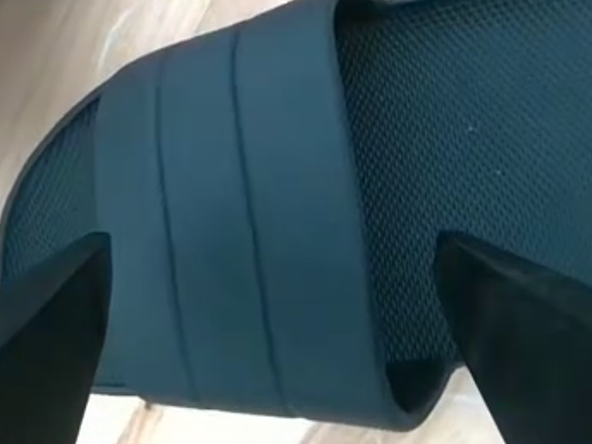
By how much should the gripper move forward to bring its tips level with the textured footbed at (556,93)? Tell me briefly.
Roughly 0.025 metres ahead of the tips.
Estimate the left/right move needed to align the gripper with the textured footbed at (556,93). Tell me briefly.
Maybe 0.065 metres to the right.
